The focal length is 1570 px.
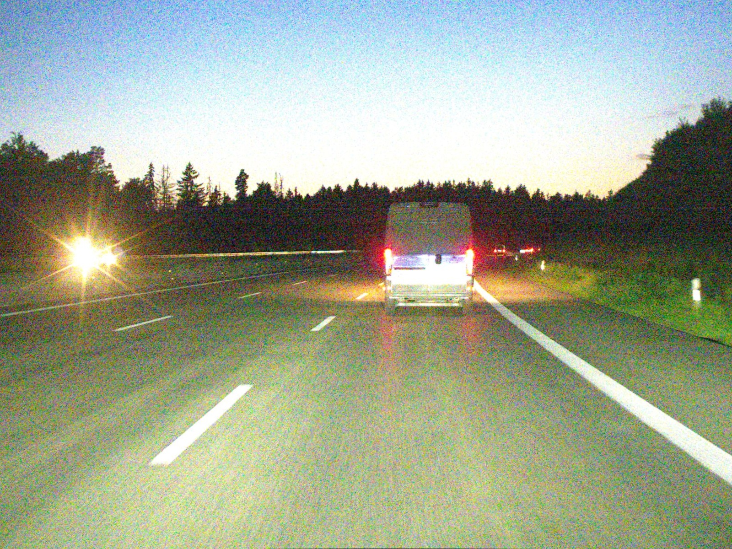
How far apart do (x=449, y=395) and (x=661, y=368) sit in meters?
4.50

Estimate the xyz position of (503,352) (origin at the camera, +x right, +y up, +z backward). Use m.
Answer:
(1.98, -1.13, -22.59)

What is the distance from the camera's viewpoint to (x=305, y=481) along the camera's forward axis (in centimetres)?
1023

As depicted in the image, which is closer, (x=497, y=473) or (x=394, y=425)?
(x=497, y=473)

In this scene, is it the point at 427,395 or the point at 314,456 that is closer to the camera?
the point at 314,456

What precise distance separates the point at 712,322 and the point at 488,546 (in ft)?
69.3

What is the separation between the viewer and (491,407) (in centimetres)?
1491

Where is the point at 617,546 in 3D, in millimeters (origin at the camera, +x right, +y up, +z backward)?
(1307, -1404, -8131)

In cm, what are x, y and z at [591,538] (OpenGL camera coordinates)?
(119, -139, -829)

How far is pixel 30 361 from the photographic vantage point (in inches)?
795

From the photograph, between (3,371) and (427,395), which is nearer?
(427,395)

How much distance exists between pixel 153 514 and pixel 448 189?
25095 millimetres

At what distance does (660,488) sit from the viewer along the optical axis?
396 inches

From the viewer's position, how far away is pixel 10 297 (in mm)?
38271

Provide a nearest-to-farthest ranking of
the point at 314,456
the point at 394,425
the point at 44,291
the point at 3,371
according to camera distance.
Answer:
the point at 314,456
the point at 394,425
the point at 3,371
the point at 44,291

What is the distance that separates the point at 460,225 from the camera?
110 ft

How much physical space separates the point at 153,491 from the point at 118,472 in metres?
0.88

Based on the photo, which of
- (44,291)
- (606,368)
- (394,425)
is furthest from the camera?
(44,291)

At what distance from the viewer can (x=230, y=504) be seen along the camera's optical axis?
30.3ft

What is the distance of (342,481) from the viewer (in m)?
10.3

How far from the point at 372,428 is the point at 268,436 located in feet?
3.34

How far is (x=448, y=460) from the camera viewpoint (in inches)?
445

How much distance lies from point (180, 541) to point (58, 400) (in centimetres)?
763
